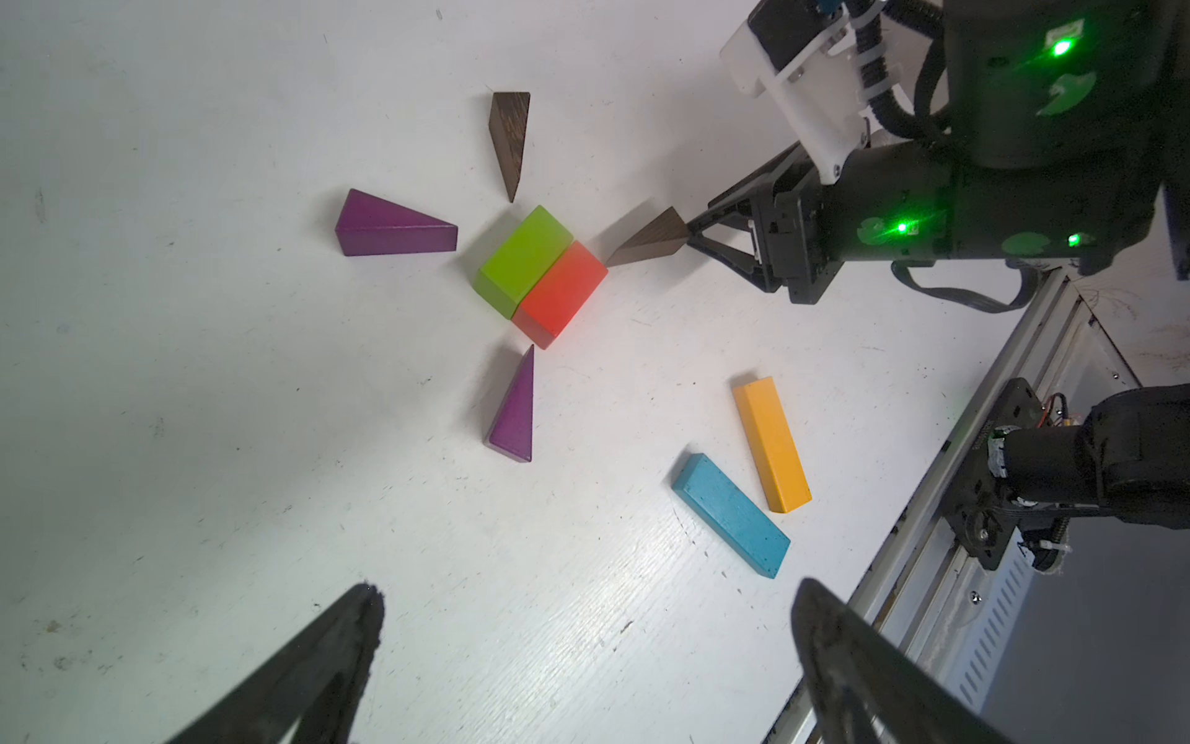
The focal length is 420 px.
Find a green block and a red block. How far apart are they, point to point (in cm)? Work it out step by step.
Green block: pixel (514, 270), depth ≈ 25.0 cm
Red block: pixel (551, 303), depth ≈ 25.4 cm
Difference in the image plane ≈ 2.8 cm
Depth difference = 25.4 - 25.0 = 0.4 cm
Distance = √(difference in the image plane² + depth difference²) = √(2.8² + 0.4²) = 2.8 cm
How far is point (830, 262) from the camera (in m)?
0.248
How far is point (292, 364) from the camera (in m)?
0.226
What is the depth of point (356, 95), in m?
0.270
